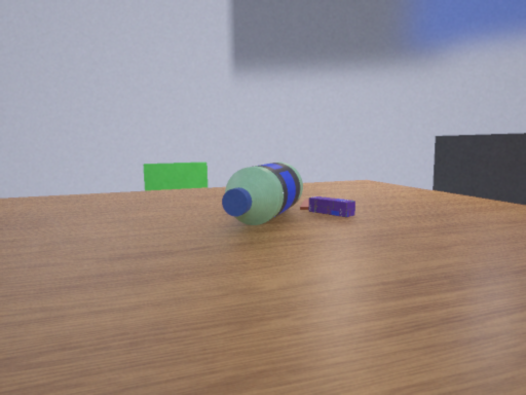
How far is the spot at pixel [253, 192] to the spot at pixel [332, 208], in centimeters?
13.7 cm.
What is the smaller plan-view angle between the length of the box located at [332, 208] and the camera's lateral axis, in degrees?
47 deg.
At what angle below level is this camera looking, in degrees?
8 deg.
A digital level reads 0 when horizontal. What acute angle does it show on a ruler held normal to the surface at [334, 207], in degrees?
1 deg.
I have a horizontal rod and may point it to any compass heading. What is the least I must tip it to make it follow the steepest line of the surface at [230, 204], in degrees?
90 deg.
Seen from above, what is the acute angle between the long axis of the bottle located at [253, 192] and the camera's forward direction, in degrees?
20 deg.
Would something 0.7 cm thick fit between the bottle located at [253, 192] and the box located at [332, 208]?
Yes.
